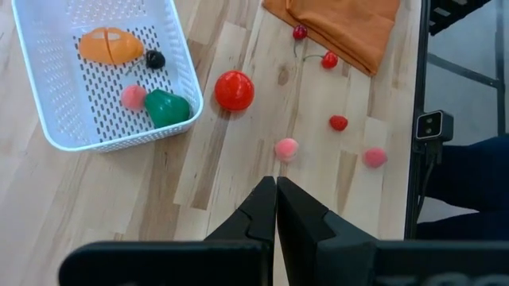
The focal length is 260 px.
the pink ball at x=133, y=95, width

2.6 centimetres

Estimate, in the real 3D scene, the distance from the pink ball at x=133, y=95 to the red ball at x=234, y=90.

12.5 centimetres

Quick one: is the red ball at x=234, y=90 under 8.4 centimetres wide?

Yes

